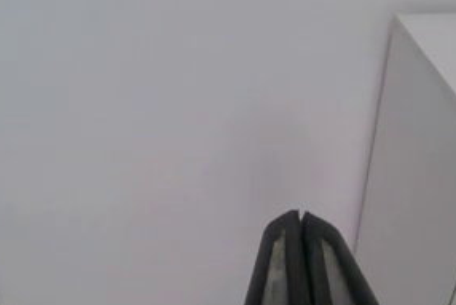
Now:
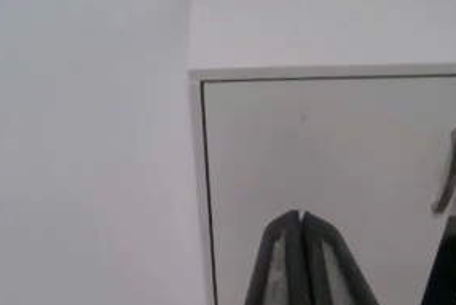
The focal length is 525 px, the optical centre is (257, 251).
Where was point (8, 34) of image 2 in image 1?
[178, 71]
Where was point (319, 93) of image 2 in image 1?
out of view
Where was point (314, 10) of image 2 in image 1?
out of view
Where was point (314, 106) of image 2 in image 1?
out of view
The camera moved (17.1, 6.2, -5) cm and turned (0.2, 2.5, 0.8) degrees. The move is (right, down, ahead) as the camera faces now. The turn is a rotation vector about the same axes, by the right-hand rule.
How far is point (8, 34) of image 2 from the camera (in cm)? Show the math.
In image 1: (178, 71)
Lens distortion: small
Without the rotation = (178, 71) rotated by (-0.2, -2.5, -0.8) degrees = (152, 73)
Parallax in x = 152 - 8 = 144 px
Pixels from centre = 152 - 257 = -105 px
Depth = (focal length · move right - pixels from centre · move ahead) / parallax = (525 · 17.1 - (-105) · (-5)) / 144 = (8977.5 - 525) / 144 = 8452.5 / 144 = 58.7 cm
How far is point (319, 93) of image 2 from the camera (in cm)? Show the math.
In image 1: out of view, so can't triangulate
Estimated depth ≈ 37.8 cm
